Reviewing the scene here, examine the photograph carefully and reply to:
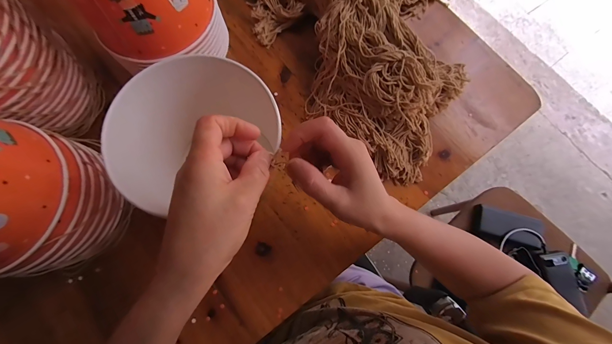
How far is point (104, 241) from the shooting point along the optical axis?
0.352 metres

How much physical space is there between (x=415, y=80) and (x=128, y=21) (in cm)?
33.9

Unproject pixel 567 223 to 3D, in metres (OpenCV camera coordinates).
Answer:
(1.017, 0.201, 1.049)

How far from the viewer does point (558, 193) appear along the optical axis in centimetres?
105.5

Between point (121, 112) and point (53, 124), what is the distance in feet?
0.624

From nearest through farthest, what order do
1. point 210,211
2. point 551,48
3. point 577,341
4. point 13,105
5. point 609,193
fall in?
point 210,211, point 577,341, point 13,105, point 609,193, point 551,48

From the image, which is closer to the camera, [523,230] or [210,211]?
[210,211]

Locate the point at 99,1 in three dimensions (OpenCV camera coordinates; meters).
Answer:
(-0.208, -0.172, 0.272)

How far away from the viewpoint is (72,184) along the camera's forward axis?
0.294m

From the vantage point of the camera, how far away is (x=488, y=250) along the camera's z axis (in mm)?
313

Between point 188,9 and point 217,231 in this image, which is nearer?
point 217,231

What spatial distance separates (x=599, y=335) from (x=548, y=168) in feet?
3.816

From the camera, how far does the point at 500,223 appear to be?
0.633m

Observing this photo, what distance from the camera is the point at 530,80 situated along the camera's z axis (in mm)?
1198

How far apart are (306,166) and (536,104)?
409mm

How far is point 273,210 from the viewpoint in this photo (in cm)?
37.4

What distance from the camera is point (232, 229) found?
18.3 cm

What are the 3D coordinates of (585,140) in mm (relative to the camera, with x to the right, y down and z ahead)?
(1188, -132, 1144)

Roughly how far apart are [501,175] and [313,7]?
3.517 feet

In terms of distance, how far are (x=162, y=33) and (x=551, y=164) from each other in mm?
1421

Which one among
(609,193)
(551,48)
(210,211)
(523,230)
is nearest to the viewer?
(210,211)

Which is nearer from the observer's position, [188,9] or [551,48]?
[188,9]

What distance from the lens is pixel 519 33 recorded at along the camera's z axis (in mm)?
1396
